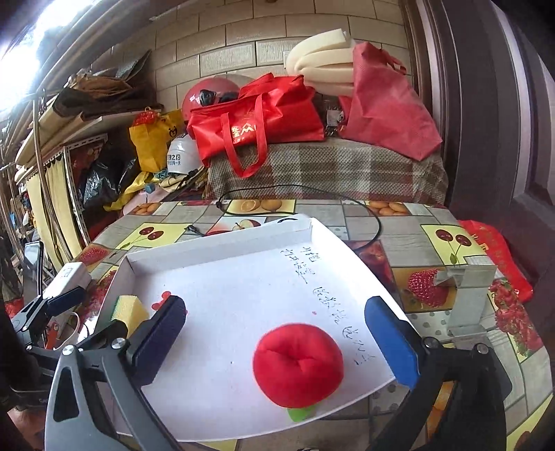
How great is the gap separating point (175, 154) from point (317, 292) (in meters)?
0.726

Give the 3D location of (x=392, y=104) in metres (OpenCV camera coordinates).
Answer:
(0.305, -0.339, 0.417)

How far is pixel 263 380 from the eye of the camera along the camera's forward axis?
0.127 meters

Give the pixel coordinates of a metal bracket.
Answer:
[468, 298]

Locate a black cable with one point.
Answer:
[380,223]

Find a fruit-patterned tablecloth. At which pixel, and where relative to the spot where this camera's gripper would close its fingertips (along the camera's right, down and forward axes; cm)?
(416, 239), offset (25.2, -2.9, 19.4)

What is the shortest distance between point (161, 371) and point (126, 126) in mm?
1191

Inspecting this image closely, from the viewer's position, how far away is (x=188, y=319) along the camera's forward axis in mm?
219

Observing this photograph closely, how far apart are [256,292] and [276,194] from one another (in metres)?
0.413

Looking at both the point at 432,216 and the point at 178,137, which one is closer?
the point at 432,216

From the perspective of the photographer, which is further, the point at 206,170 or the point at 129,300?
the point at 206,170

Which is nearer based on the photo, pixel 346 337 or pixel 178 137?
pixel 346 337

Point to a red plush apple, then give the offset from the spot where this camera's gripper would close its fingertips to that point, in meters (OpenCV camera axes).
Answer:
[298,364], offset (0.015, 0.054, 0.001)

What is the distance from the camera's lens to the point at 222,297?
250mm

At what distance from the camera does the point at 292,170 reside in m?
0.585

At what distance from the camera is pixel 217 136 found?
552mm

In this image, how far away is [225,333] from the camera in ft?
0.670

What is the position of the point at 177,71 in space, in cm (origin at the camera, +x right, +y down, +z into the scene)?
(-48.1, -80.3, 73.7)

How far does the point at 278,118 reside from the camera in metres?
0.495

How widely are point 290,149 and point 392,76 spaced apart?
37.6cm

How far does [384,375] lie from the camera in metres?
0.149
